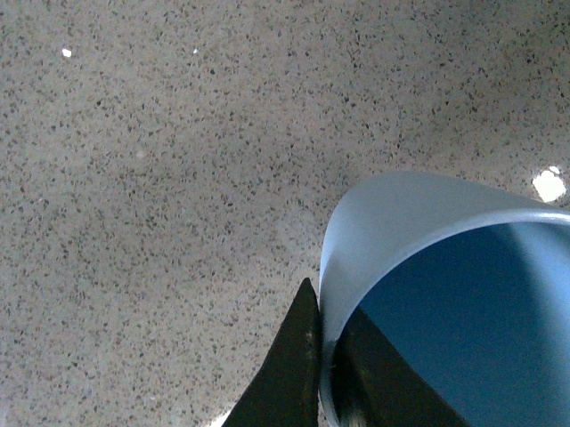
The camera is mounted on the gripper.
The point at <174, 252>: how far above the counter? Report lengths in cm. Roughly 0.0 cm
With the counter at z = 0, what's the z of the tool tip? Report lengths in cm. Roughly 10.8 cm
